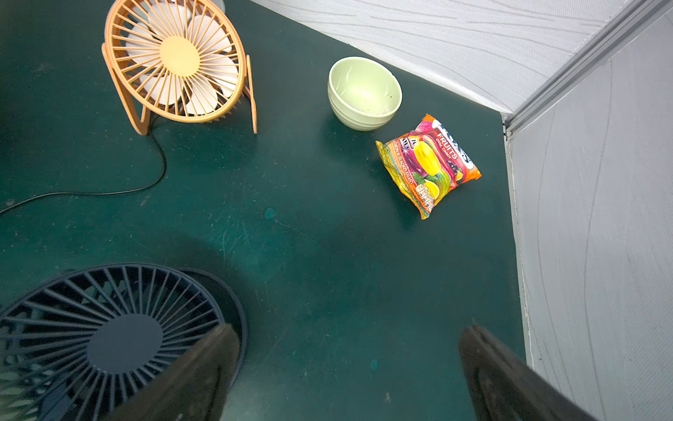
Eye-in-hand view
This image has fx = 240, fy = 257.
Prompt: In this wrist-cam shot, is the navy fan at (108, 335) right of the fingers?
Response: no

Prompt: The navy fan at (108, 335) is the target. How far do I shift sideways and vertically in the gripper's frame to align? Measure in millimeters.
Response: left: 156 mm, down: 53 mm

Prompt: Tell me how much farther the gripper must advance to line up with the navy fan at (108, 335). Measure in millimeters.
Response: approximately 39 mm

